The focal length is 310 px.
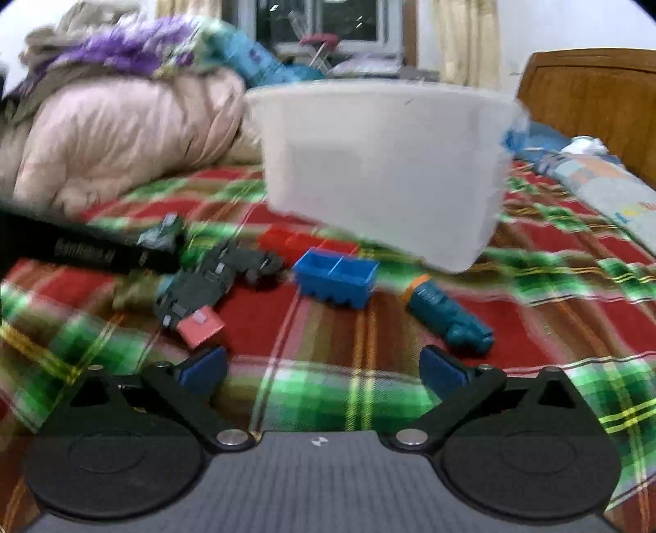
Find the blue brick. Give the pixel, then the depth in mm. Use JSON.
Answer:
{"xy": [336, 277], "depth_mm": 185}

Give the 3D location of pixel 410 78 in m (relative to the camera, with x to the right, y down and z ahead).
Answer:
(0.583, -1.341, 1.704)

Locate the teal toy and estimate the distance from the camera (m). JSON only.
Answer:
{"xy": [449, 314], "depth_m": 0.164}

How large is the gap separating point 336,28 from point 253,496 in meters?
2.967

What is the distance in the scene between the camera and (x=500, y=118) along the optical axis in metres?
0.160

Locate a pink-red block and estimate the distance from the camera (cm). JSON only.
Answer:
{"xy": [201, 326], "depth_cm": 14.8}

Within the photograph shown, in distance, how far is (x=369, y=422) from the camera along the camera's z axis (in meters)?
0.122

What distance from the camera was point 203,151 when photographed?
51.2 cm

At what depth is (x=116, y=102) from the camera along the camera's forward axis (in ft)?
1.195

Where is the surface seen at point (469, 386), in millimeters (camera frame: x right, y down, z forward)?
(41, 31, 75)

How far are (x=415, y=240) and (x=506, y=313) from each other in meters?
0.096

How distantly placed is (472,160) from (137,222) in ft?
1.161

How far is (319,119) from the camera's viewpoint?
244 mm

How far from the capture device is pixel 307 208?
1.018 ft

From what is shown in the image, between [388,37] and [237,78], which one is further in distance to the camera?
[388,37]

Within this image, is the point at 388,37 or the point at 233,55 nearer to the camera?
the point at 233,55

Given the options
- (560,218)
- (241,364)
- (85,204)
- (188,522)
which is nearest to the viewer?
(188,522)

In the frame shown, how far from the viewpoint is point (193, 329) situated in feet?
0.481

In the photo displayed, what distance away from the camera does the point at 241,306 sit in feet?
0.624

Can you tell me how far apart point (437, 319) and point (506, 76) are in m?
2.095
